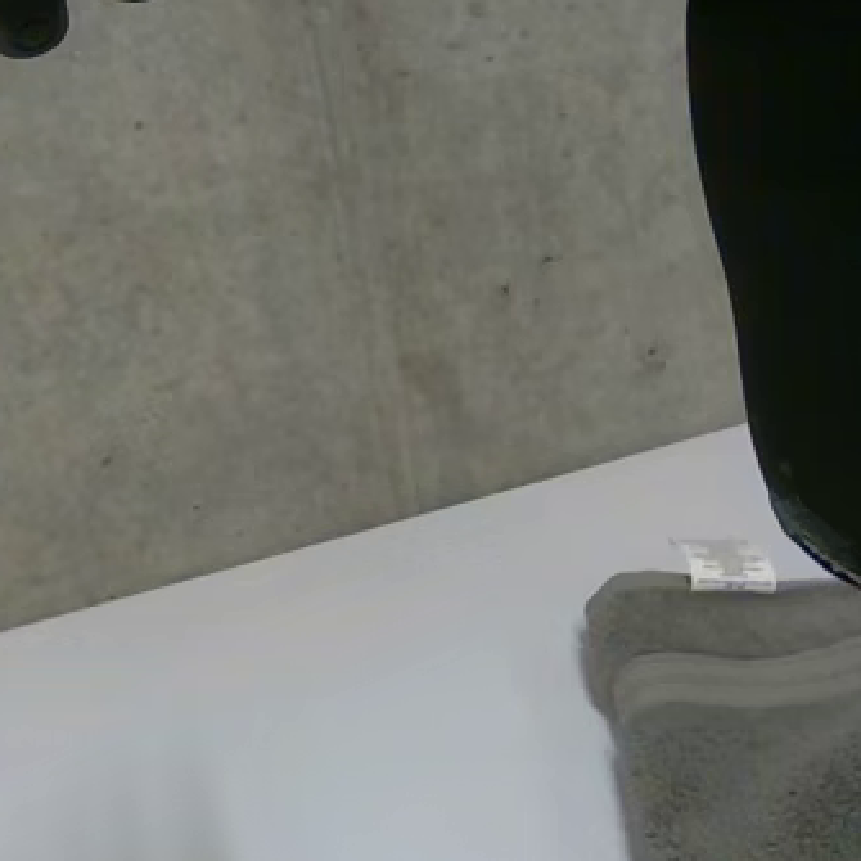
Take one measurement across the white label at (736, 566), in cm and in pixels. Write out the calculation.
Actual size ~ 4.3 cm
Edge pixels: (690, 566), (772, 566)
Size in the image = 772 - 690 = 82 px
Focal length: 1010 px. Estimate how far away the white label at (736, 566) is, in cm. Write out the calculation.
Depth = focal length * actual size / size in the image = 1010 * 4.3 / 82 = 53.0 cm
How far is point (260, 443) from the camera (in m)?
0.730
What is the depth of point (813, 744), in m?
0.401
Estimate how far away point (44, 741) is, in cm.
56.1
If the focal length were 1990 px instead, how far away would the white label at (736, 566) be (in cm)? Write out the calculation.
Depth = focal length * actual size / size in the image = 1990 * 4.3 / 82 = 104.4 cm
